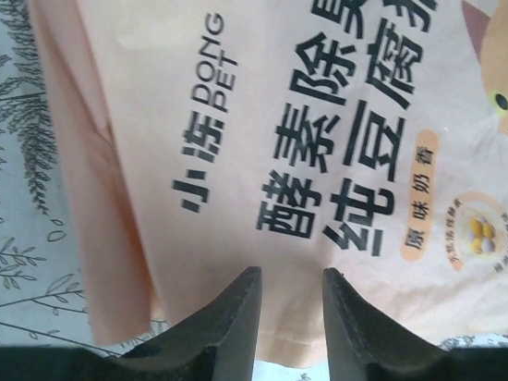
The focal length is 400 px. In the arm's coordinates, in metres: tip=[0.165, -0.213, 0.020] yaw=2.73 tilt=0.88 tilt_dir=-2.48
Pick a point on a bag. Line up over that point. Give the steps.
Bag: pixel (417, 143)
Spot straight below the gripper: (281, 270)
Error right in the picture ≈ 0.057 m
Error up in the picture ≈ 0.051 m
Picture right, in the arm's axes = (cos(yaw), sin(yaw)) = (cos(2.73), sin(2.73)) = (-0.916, 0.400)
Picture up, in the arm's axes = (-sin(yaw), cos(yaw)) = (-0.400, -0.916)
Move = error right × picture right + error up × picture up = 0.057 × (-0.916, 0.400) + 0.051 × (-0.400, -0.916) = (-0.073, -0.024) m
Target = tip + move = (0.165, -0.213) + (-0.073, -0.024) = (0.092, -0.237) m
Distance to move = √((-0.073)² + (-0.024)²) = 0.077 m
Lined up to begin with (within 0.02 m)? 0.077 ≥ 0.02, so no
